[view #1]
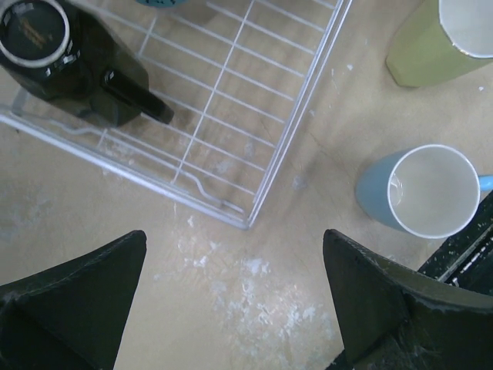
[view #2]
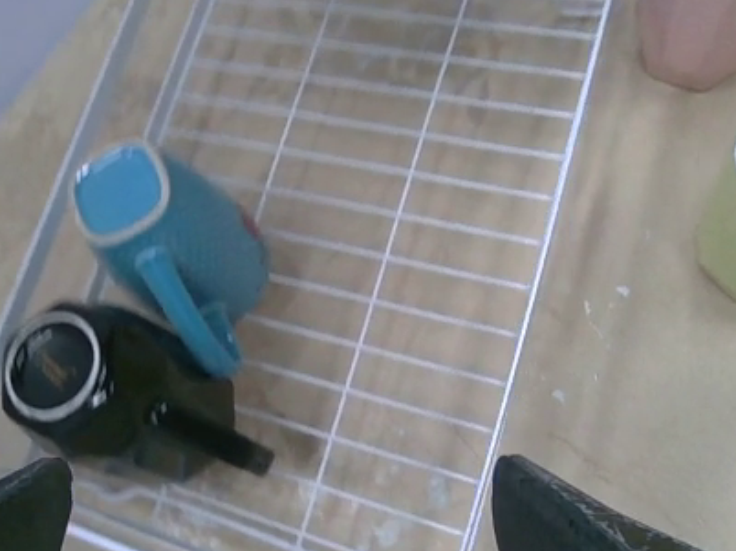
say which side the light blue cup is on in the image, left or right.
left
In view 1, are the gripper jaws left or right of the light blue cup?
left
